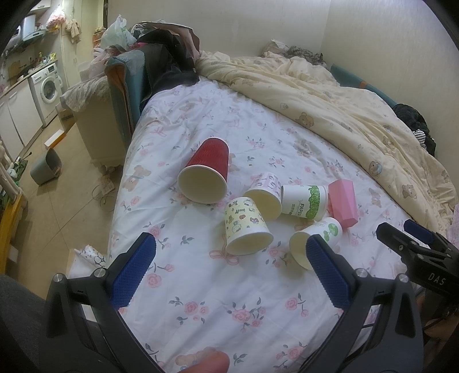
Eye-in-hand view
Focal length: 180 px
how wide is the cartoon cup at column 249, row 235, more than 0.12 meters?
no

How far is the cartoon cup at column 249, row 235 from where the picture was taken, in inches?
Estimated at 8.7 inches.

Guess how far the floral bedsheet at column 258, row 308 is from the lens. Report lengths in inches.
Roughly 7.9 inches from the viewpoint.

